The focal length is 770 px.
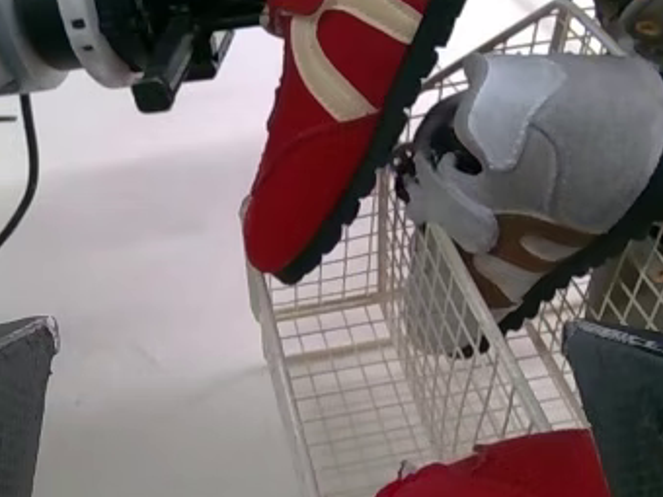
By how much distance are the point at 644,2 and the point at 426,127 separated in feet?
0.24

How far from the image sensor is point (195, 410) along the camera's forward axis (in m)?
0.39

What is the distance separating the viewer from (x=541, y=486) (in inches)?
5.92

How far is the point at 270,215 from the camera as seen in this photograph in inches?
10.34

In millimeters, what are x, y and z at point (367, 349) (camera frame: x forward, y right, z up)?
(413, 19, -55)

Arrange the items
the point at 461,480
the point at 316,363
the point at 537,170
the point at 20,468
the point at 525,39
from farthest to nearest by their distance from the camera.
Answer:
the point at 316,363 → the point at 525,39 → the point at 537,170 → the point at 461,480 → the point at 20,468

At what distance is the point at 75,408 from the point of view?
38.4 centimetres

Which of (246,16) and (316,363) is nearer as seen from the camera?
(246,16)

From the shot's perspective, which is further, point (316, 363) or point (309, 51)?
point (316, 363)

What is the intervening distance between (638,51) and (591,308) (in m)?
0.11

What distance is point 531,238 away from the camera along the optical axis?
0.798 feet

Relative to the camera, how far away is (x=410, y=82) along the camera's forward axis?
23.1 centimetres

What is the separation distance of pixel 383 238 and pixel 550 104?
0.553 feet

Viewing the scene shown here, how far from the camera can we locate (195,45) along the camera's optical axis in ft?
0.94

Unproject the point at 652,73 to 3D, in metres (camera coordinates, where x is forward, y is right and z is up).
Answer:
(0.230, 0.091, 0.050)

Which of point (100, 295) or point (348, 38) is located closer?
point (348, 38)

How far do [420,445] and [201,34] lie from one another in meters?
0.22

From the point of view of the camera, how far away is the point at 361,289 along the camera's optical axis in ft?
1.32

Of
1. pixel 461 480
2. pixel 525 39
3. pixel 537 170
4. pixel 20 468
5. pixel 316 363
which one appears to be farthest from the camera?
pixel 316 363

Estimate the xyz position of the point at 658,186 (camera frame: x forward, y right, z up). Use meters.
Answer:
(0.224, 0.091, 0.017)

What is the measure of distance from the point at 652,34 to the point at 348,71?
98 mm

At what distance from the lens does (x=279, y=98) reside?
0.811 ft
